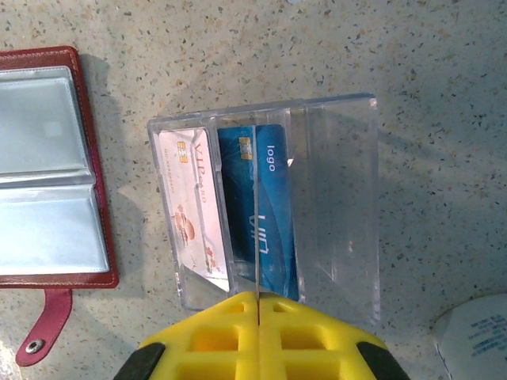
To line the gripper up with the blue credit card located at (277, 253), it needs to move 1.0 cm to the right.
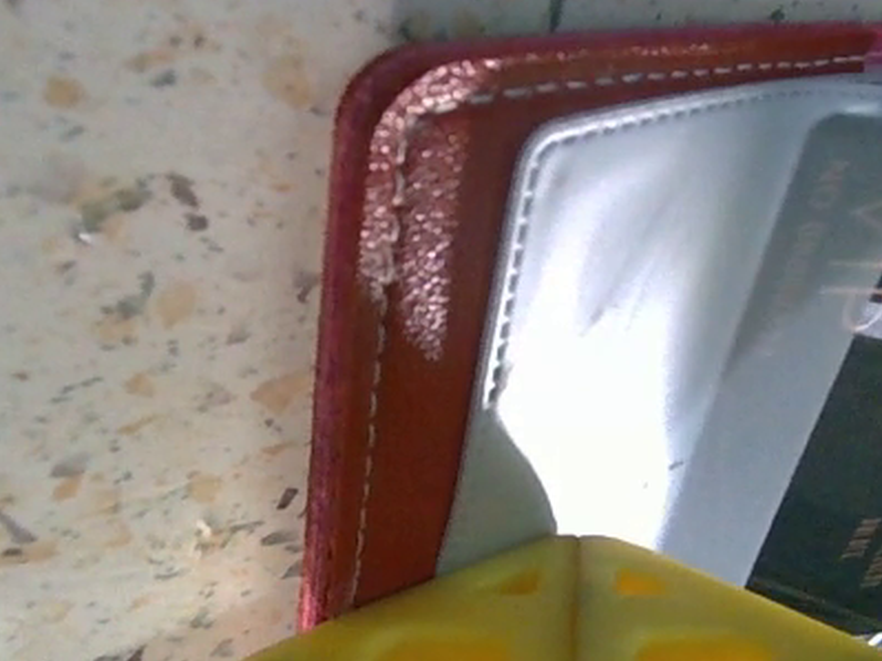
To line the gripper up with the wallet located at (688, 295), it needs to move 1.1 cm to the right.
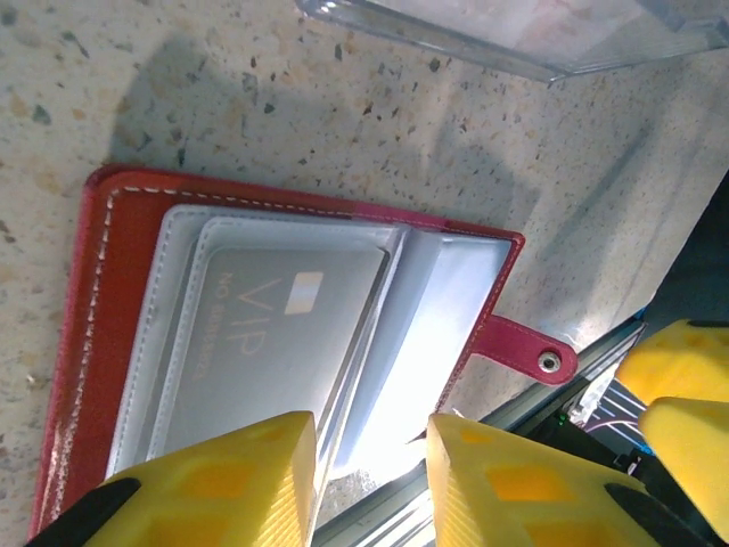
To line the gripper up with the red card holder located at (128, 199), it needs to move 3.9 cm to the left.
